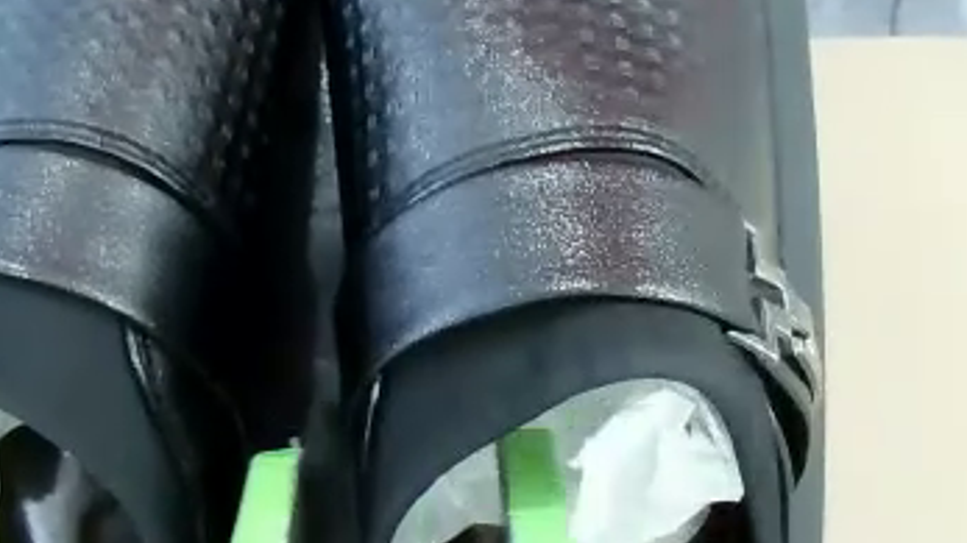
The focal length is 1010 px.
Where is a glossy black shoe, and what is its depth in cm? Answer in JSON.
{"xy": [544, 23], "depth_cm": 14.2}
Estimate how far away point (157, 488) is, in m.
0.138
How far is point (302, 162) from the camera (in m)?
0.203
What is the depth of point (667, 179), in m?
0.133
